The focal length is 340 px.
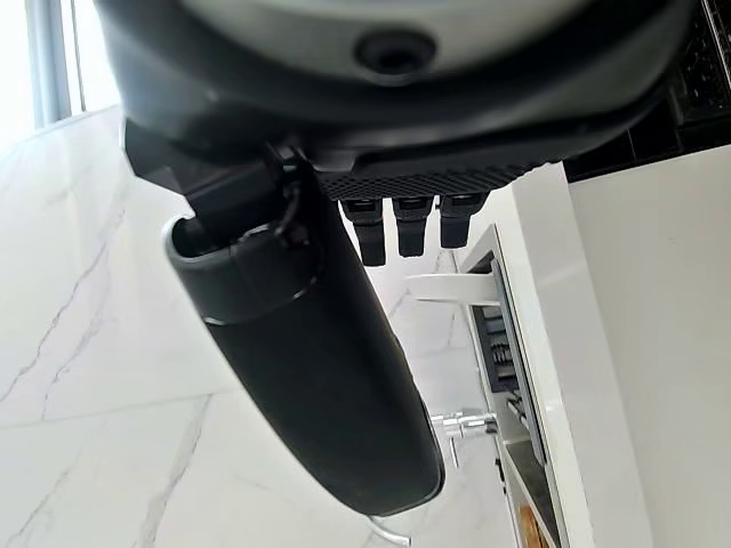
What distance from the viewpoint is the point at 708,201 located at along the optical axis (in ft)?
0.785

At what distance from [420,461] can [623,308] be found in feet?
0.753

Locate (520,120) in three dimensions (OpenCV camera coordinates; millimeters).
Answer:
(22, -24, 49)

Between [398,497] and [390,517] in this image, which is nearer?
[398,497]

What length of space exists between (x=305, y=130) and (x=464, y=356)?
69.6 centimetres

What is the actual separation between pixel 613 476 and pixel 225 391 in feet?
2.498

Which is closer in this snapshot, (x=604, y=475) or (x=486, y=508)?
(x=604, y=475)

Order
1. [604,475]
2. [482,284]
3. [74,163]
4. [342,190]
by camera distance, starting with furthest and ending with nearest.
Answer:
[74,163]
[482,284]
[604,475]
[342,190]

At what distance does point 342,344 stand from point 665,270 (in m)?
0.279

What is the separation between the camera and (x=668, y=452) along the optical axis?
0.743 ft

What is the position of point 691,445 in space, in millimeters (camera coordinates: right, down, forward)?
(220, 109, 225)

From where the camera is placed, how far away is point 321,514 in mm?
729

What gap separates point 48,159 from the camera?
3.170 feet

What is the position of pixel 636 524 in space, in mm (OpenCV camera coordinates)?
(163, 144, 201)

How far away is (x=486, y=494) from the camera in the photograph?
26.48 inches

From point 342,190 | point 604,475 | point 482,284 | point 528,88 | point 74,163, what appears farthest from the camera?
point 74,163

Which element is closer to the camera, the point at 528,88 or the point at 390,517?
the point at 528,88

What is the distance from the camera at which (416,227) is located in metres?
0.156

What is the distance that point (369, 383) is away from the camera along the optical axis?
0.225 feet

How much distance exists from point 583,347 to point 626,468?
2.95 inches

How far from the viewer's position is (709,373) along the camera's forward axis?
8.95 inches

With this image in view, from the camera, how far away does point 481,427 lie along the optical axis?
572mm

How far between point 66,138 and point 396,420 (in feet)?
4.269
